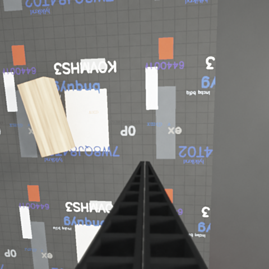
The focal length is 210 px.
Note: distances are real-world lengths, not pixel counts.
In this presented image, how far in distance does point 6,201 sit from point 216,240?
0.270 m

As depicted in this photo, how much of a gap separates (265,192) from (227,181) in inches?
1.73

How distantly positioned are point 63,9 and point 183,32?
0.133 metres

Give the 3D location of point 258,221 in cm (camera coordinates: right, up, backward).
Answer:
(14.4, -10.0, -23.9)

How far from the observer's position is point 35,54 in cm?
24.7

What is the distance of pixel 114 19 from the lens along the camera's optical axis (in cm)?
22.7

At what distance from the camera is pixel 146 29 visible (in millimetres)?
224

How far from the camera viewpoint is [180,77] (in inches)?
8.91

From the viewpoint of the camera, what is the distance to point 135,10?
22.2 cm

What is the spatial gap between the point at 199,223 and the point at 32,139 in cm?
22.6

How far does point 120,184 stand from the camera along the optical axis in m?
0.257

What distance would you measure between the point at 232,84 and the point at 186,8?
9.2 centimetres

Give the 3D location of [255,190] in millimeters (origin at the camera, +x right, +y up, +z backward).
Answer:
(138, -64, -234)

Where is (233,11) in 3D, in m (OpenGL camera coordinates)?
(0.099, 0.123, -0.209)

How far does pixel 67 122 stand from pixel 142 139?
0.091m

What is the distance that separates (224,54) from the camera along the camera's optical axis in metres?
0.217

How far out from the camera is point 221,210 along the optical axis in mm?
243

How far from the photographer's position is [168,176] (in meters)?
0.246
